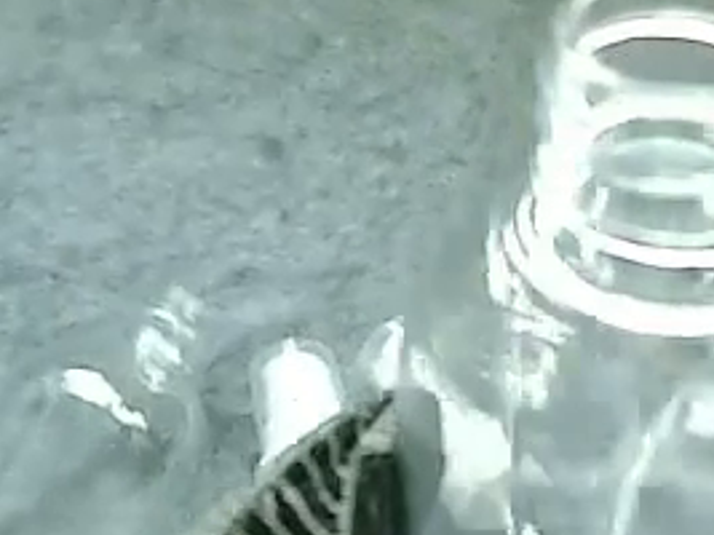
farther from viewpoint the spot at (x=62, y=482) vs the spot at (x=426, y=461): The spot at (x=62, y=482).
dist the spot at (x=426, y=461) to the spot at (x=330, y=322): 15.9 cm.
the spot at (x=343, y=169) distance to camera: 29.5 cm.
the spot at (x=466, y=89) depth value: 30.4 cm.
